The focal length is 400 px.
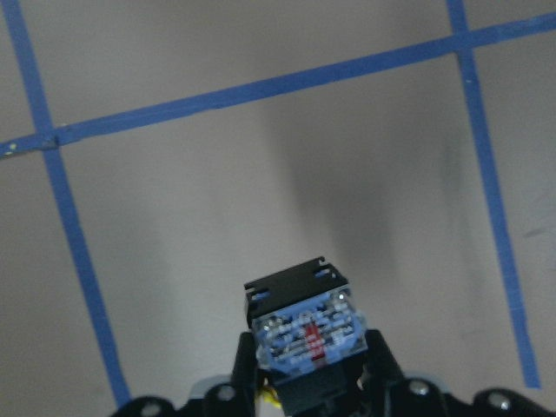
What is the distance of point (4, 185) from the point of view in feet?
0.740

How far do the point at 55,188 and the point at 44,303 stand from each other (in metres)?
0.067

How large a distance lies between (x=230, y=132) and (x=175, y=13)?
72 mm

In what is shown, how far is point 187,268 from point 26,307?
3.73 inches

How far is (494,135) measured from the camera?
0.237m

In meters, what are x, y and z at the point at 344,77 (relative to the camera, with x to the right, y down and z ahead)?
(0.037, -0.076, 0.231)

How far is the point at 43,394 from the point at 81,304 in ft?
0.194

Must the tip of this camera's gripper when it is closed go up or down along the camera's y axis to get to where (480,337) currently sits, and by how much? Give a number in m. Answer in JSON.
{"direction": "down", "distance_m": 0.020}

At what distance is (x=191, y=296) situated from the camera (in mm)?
235

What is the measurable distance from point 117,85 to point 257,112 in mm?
79

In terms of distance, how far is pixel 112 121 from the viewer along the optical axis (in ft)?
0.742

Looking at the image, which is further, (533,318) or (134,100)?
(533,318)

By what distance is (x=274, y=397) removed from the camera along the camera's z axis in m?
0.134

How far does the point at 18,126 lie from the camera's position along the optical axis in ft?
0.733

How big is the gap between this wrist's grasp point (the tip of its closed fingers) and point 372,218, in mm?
102

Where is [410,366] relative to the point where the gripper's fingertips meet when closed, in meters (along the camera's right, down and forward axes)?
(0.068, 0.037, 0.085)

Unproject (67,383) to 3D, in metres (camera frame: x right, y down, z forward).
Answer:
(-0.124, 0.102, 0.236)

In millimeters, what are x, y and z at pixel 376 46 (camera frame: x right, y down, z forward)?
(56, -93, 230)

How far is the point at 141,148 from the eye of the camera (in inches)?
8.97

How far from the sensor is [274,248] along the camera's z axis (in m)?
0.236

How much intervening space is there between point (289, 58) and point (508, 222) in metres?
0.162

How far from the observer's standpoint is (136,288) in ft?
0.766

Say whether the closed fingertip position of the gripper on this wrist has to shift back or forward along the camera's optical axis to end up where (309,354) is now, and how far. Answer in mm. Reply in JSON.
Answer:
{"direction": "back", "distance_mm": 34}
